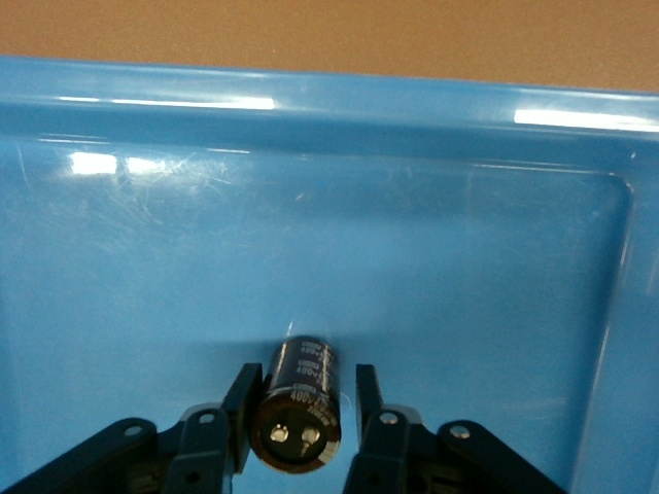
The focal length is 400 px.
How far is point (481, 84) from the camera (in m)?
0.12
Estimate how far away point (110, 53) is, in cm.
15.0
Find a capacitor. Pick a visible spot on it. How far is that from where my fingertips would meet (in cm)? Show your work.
Where the fingertips would meet: pixel (307, 402), depth ≈ 16.4 cm
Capacitor: pixel (301, 404), depth ≈ 12.6 cm
Forward = object depth - fingertip depth = 12.6 - 16.4 = -3.8 cm
Right of the fingertips ≈ 0.0 cm
Down from the fingertips ≈ -1.3 cm
Straight-line distance = √(forward² + right² + down²) = √((-3.8)² + 0.0² + (-1.3)²) = 4.0 cm
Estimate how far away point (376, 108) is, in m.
0.12
